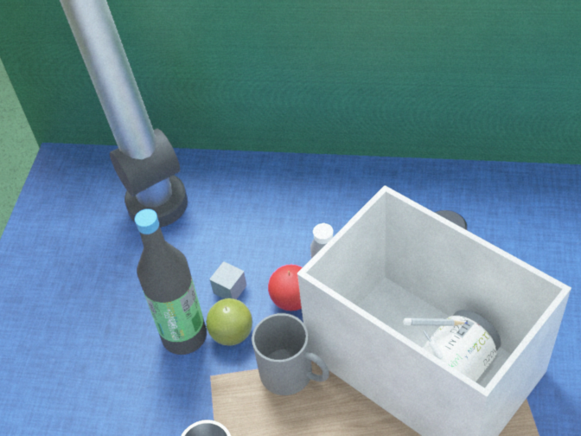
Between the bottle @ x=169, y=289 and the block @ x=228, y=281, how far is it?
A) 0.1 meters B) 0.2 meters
B) 0.2 meters
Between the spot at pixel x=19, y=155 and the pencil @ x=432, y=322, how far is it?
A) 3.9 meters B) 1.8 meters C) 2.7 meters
B) 1.8 meters
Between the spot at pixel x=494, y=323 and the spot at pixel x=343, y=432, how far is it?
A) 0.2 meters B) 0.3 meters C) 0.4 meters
B) 0.3 meters
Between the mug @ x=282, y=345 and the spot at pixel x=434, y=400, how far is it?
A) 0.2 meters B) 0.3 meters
B) 0.3 meters
